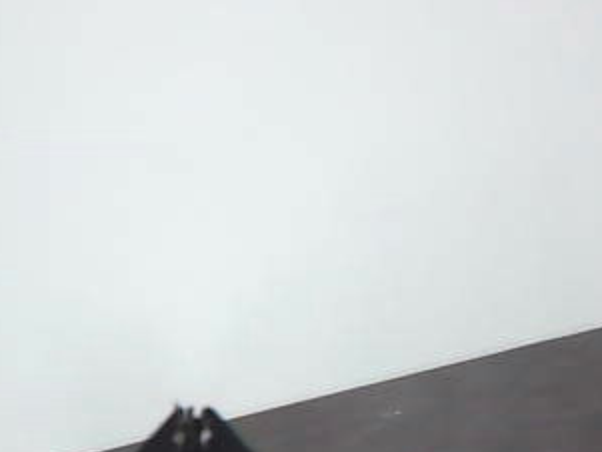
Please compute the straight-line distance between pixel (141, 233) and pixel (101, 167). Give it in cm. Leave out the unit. 6.6
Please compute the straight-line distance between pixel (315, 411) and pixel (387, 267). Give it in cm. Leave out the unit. 14.5
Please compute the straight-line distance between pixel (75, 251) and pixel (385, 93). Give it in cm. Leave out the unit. 29.3
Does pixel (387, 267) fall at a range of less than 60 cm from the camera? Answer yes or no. no
